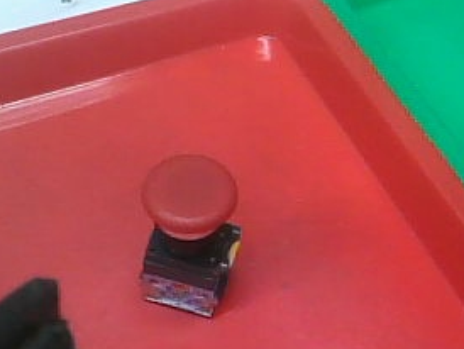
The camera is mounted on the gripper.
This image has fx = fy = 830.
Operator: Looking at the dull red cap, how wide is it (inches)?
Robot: I'd say 1.4in.
